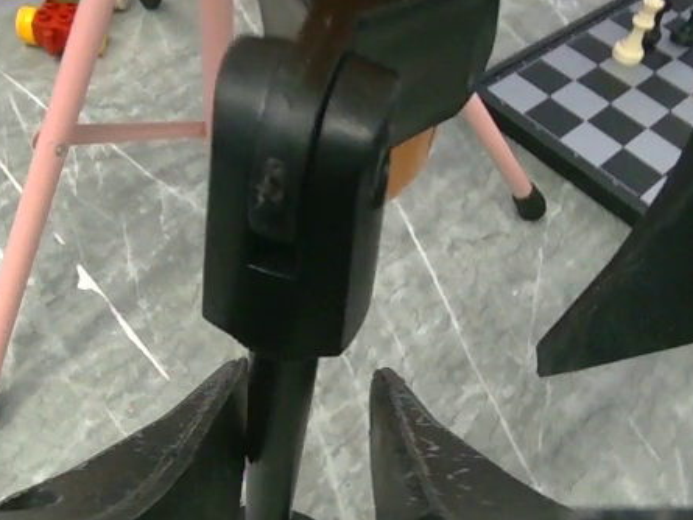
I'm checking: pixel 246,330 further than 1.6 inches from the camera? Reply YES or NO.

YES

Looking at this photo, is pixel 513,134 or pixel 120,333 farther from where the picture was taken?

pixel 513,134

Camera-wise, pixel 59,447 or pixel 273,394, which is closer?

pixel 273,394

